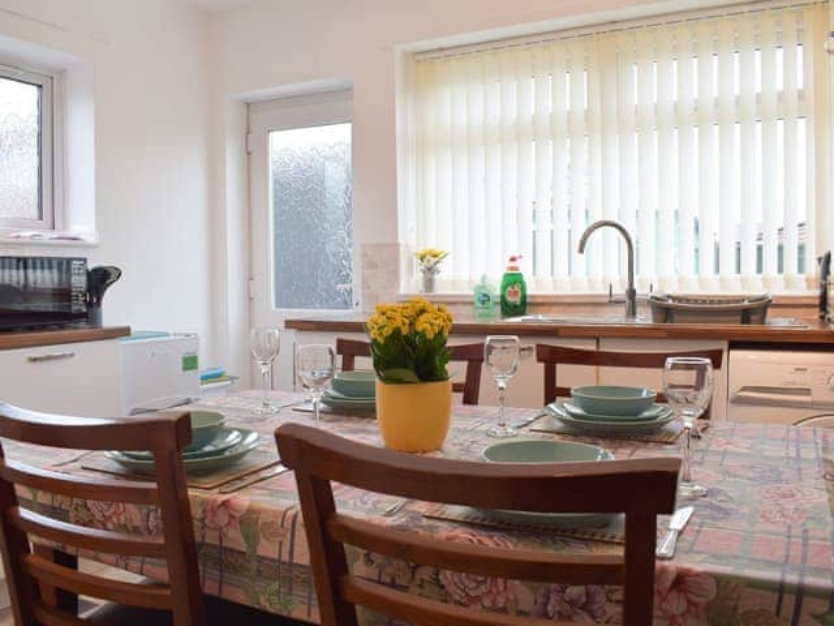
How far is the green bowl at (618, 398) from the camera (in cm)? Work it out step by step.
Edges: (571, 400), (655, 400)
Actual size across the view ≈ 16.2 cm
Apparent size = 655 - 571 = 84 px
Focal length ≈ 730 px
Distance = focal length · actual size / apparent size = 730 · 16.2 / 84 = 140.8 cm
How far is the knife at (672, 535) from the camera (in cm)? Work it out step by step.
Edges: (686, 506), (661, 559)
Actual size across the view ≈ 6.8 cm
Apparent size = √((686 - 661)² + (559 - 506)²) = 59 px
Distance = focal length · actual size / apparent size = 730 · 6.8 / 59 = 84.1 cm
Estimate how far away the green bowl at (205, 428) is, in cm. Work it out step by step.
Edges: (197, 409), (197, 450)
Actual size across the view ≈ 7.0 cm
Apparent size = 450 - 409 = 41 px
Distance = focal length · actual size / apparent size = 730 · 7.0 / 41 = 124.6 cm
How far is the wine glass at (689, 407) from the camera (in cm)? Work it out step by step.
Edges: (687, 356), (687, 497)
Actual size across the view ≈ 21.3 cm
Apparent size = 497 - 356 = 141 px
Distance = focal length · actual size / apparent size = 730 · 21.3 / 141 = 110.3 cm
